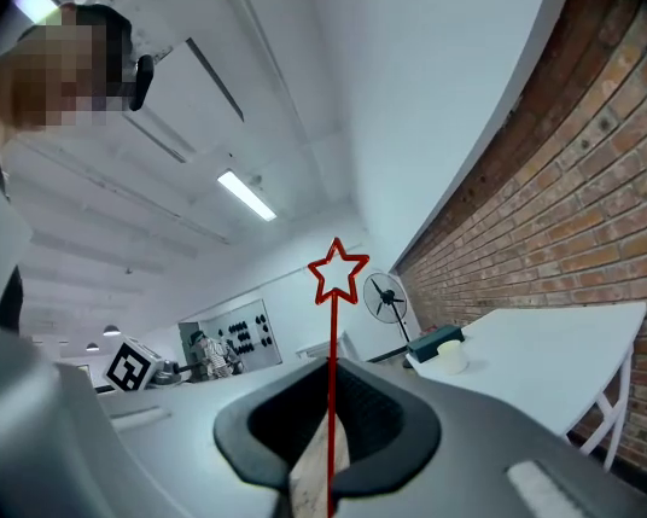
Query: Locate the star stick and estimate the distance from the camera (feet).
Result: (337, 272), 11.0 feet
